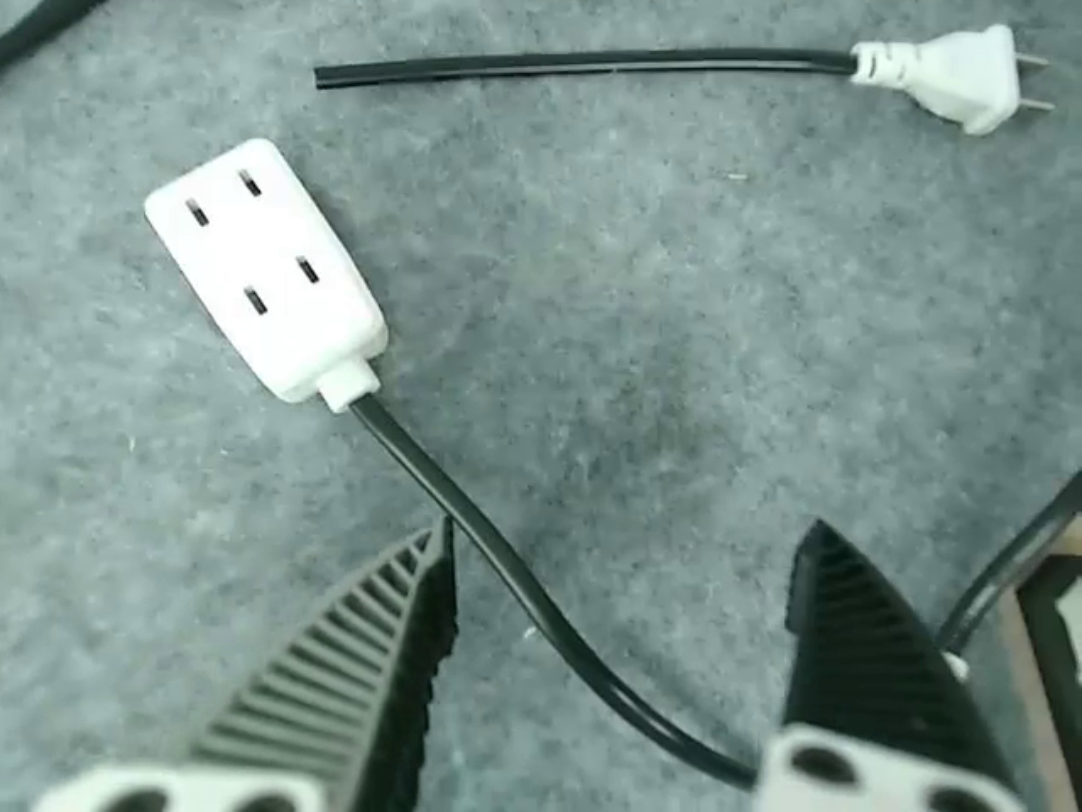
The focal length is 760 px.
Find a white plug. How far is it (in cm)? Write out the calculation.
Pixel: (276, 278)
Edge pixels: (201, 166), (355, 398)
Span in the image = sqrt((355 - 201)^2 + (398 - 166)^2) = 278 px
Actual span ≈ 5.6 cm
Depth = focal length * actual span / span in the image = 760 * 5.6 / 278 = 15.3 cm
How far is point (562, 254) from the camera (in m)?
0.181
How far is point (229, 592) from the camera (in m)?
0.160
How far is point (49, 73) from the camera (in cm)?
17.7
